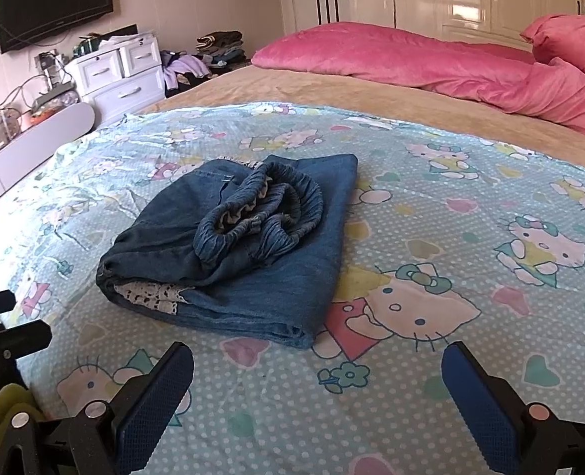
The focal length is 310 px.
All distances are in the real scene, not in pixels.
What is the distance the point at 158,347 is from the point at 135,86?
1.78m

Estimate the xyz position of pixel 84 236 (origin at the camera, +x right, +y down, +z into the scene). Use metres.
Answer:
(-0.264, -0.007, 0.326)

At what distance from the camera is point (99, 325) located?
21.5cm

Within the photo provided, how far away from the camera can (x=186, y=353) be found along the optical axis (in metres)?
0.10

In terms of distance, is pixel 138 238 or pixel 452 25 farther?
pixel 452 25

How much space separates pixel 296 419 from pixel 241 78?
117.3 centimetres

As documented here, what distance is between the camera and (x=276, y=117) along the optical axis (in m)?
0.56

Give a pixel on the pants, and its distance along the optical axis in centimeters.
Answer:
[235,249], 21.4 centimeters

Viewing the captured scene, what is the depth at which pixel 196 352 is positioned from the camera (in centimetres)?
18.9

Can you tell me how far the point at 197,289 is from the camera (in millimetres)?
207

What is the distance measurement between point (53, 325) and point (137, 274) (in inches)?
5.35

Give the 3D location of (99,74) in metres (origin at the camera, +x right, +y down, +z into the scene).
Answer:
(-1.045, -0.893, 1.250)

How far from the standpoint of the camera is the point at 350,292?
0.21 m

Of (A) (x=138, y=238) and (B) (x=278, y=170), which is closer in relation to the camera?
(A) (x=138, y=238)

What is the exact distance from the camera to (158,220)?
0.24m

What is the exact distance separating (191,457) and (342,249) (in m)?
0.18

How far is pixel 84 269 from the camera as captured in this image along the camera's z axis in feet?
0.93

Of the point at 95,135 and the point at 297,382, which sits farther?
the point at 95,135

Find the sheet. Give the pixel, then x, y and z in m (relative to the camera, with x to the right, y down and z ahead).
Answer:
(465, 294), at (0.124, 0.039, 0.193)
